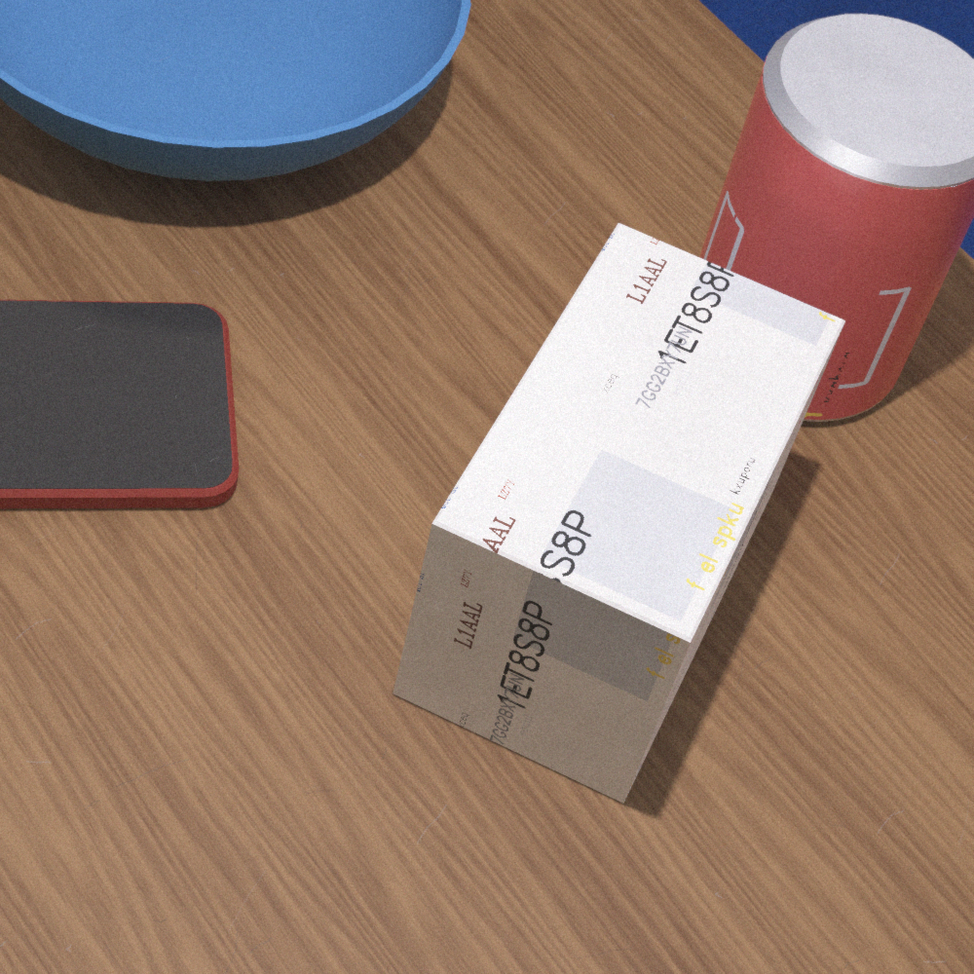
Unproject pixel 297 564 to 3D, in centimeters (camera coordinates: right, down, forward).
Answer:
(-5.4, 2.2, 60.6)

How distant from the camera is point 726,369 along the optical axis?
1.873 feet

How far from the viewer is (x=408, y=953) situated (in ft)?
1.755

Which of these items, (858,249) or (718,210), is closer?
(858,249)

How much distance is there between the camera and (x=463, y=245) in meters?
0.698

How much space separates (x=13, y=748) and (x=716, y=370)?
21.3 cm

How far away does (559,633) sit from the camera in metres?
0.532

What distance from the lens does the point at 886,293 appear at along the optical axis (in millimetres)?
624

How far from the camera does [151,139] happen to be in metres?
0.634

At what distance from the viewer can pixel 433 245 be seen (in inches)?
27.38

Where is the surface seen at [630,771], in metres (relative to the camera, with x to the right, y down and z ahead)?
(0.038, 0.076, 0.561)

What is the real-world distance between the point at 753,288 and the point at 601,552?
109 millimetres

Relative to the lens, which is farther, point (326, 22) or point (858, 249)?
point (326, 22)

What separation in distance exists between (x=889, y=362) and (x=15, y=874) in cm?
30.7

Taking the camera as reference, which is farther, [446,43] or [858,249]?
[446,43]

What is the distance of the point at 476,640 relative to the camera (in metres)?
0.549

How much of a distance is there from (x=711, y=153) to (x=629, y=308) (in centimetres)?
18.5
